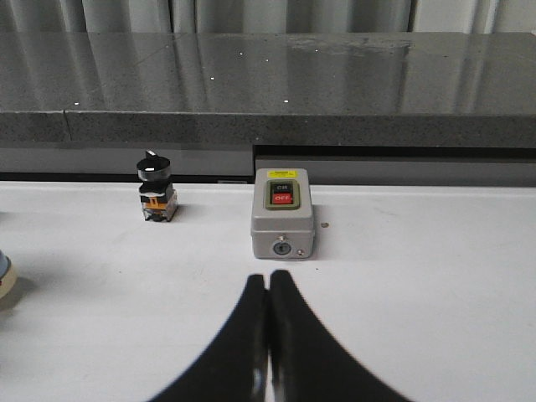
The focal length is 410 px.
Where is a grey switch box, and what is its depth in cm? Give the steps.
Pixel: (283, 213)
Edge pixels: (251, 213), (314, 213)
Size in pixels = 314 - 251 = 63 px
Actual size ≈ 5.7 cm
Distance from the camera = focal length × actual size / size in pixels = 410 × 5.7 / 63 = 37.1 cm
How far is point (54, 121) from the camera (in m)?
0.49
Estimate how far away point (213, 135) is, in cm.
49.1
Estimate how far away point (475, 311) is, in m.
0.33
